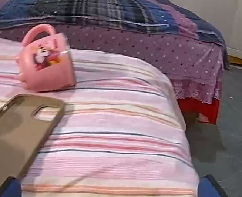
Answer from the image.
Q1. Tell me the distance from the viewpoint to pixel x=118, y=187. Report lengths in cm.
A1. 18.4 centimetres.

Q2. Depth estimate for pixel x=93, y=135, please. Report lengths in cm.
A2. 23.4 centimetres.

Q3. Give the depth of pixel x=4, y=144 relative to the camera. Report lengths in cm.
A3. 20.7 centimetres.

